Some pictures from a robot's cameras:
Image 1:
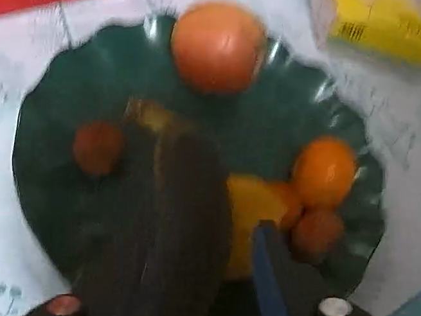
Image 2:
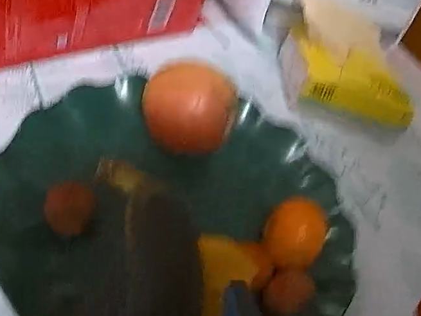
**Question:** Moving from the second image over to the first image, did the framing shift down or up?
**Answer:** down

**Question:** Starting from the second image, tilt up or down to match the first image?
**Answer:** down

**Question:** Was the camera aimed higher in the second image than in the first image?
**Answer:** yes

